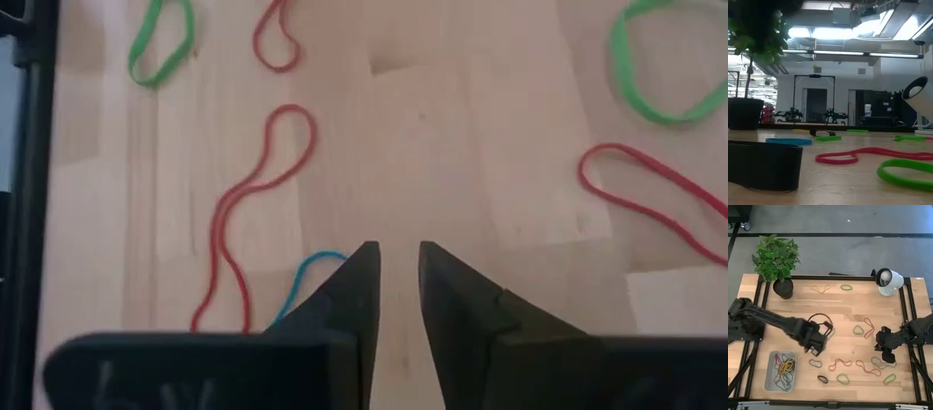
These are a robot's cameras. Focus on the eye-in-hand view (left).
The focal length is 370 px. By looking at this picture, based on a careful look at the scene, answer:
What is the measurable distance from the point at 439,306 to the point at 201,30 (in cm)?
23.3

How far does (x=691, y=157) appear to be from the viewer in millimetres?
151

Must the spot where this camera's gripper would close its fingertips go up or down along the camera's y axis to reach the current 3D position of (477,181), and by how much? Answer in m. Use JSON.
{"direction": "up", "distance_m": 0.029}

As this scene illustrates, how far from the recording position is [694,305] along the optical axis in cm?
14.2

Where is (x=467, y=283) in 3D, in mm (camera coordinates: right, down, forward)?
(23, 17, 79)

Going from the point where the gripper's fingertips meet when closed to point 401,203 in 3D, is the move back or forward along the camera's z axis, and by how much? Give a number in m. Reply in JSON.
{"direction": "forward", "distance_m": 0.071}

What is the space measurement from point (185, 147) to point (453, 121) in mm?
157

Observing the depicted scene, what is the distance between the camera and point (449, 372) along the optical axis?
0.08 m

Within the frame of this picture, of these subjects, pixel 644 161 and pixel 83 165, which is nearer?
pixel 644 161

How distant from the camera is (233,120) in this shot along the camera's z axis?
0.708ft

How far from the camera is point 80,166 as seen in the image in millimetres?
244

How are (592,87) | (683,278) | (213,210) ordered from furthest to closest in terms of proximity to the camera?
(213,210) → (592,87) → (683,278)

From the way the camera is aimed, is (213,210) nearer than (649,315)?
No

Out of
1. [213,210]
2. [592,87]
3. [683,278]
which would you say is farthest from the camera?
[213,210]

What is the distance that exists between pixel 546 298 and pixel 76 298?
0.866 ft

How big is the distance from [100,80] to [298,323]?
27.5 cm

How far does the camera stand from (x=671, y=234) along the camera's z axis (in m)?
0.15

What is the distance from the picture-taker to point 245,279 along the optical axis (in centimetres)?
19.6

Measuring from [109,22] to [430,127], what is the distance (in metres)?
0.24

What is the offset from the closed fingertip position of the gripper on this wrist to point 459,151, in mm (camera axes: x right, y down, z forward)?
(36, -43, 68)

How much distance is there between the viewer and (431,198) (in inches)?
6.95

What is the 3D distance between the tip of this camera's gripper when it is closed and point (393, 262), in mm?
68

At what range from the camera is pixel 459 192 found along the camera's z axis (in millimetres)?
174

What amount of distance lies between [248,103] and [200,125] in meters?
0.03

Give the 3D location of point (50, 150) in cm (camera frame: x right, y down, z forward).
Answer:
(-21.8, -3.7, 25.7)

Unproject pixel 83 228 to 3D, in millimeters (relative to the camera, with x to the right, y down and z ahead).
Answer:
(-177, 16, 234)

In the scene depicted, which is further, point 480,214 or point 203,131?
point 203,131
